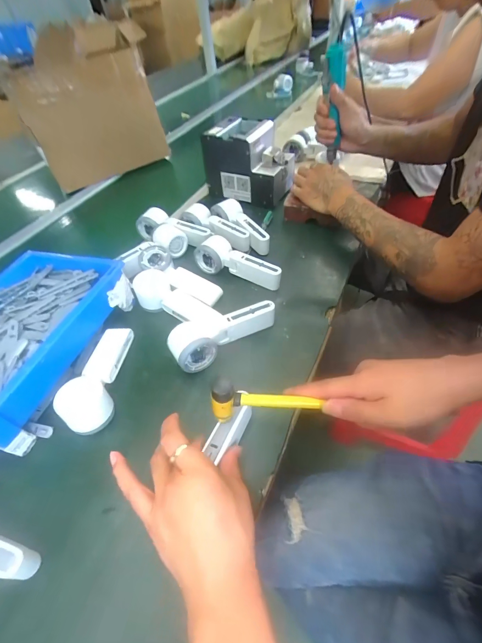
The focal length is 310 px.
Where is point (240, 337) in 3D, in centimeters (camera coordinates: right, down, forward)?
(0.0, 2.5, 47.5)

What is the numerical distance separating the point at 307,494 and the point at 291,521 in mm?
41

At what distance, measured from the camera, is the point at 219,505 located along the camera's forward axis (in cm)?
25.3

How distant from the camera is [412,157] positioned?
72.8cm

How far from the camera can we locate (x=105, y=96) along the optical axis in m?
0.852

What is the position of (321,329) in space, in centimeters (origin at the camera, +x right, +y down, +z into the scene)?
(12.8, 1.3, 48.7)

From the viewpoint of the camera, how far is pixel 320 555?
1.303 ft

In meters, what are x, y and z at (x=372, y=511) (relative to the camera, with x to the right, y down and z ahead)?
(0.173, 0.250, 0.405)

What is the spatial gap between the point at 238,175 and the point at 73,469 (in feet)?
2.158

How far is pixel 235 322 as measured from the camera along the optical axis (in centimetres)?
45.5

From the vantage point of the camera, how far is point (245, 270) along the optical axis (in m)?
0.558

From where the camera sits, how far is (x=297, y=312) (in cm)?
50.1

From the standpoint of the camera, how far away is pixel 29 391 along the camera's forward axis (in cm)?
40.2

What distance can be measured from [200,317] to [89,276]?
205mm

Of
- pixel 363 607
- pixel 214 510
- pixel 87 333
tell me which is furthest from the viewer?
pixel 87 333

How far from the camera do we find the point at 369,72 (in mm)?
1409

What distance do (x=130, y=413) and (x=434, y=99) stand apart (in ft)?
4.307

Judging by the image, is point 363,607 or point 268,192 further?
point 268,192

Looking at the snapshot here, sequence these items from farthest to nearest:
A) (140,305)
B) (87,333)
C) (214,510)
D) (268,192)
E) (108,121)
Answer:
(108,121) > (268,192) > (140,305) > (87,333) > (214,510)

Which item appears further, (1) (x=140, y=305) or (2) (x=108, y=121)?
(2) (x=108, y=121)

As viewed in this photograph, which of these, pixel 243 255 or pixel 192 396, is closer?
pixel 192 396

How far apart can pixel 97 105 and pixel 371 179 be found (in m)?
0.792

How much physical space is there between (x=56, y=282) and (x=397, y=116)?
3.779 ft
